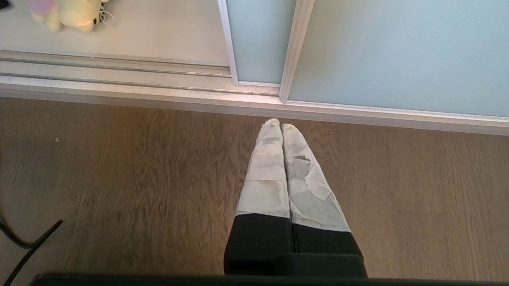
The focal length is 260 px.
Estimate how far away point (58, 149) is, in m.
0.636
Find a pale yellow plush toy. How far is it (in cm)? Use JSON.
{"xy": [74, 13], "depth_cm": 58.2}
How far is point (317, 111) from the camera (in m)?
0.608
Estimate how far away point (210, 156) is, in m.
0.633
